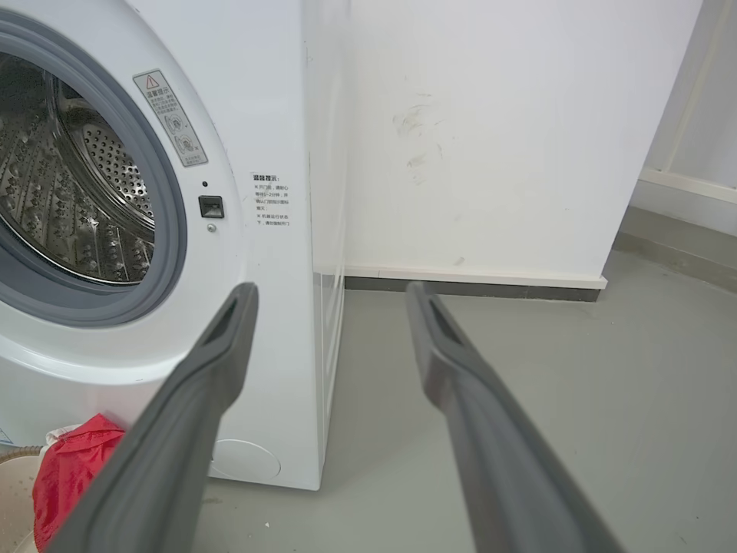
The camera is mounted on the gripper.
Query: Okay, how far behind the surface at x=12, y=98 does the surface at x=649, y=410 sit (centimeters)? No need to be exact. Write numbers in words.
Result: Twenty-nine centimetres
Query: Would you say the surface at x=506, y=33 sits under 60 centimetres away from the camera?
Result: No
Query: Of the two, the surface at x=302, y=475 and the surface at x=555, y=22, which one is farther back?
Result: The surface at x=555, y=22
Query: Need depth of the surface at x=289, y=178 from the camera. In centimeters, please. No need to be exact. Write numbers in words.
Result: Thirty-two centimetres
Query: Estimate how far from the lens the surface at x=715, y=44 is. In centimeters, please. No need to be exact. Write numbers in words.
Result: One hundred fourteen centimetres
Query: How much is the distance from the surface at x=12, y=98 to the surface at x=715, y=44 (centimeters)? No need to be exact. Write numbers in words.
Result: One hundred seventy-two centimetres
